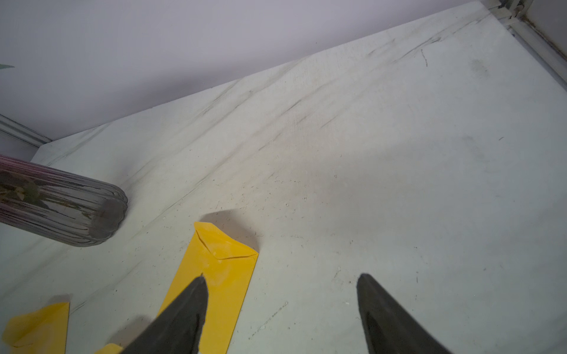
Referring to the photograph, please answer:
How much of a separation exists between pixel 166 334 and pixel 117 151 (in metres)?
0.528

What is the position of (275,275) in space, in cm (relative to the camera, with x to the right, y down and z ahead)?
(-0.5, 11.1, 23.2)

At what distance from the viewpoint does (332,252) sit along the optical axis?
0.223 meters

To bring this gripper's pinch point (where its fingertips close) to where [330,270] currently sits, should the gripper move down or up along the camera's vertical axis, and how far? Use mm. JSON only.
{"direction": "down", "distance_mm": 48}

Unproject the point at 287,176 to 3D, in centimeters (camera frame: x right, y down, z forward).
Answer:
(1.1, 0.5, 28.4)

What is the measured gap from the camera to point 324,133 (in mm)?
296

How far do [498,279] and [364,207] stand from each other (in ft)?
0.390

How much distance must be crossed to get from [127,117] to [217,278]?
49.0 cm

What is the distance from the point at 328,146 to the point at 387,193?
96mm

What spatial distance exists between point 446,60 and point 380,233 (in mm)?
256

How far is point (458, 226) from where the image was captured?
0.197 m

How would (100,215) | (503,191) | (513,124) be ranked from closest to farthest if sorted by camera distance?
(503,191) → (513,124) → (100,215)

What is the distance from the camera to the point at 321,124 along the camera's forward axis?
306 millimetres

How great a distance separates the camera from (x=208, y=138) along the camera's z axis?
37.4 cm

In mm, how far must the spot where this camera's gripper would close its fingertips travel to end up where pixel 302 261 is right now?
143

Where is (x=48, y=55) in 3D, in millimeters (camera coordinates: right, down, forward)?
(-486, -230, 416)

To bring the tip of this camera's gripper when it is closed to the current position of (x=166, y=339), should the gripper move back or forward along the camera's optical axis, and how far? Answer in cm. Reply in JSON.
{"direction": "back", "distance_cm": 3.1}

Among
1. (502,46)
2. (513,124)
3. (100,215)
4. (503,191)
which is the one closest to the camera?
(503,191)

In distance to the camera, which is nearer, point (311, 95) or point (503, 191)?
point (503, 191)

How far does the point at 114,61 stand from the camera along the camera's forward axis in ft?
1.393

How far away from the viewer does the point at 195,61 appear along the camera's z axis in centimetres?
42.4

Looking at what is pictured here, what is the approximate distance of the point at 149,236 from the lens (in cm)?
31.7

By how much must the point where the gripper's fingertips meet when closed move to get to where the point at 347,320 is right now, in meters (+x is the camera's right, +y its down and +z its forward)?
(0.065, 0.083, 0.098)

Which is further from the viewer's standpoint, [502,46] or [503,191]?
[502,46]

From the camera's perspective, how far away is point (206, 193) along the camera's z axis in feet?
1.045

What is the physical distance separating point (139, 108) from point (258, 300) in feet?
1.804

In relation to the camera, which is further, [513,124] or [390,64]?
[390,64]
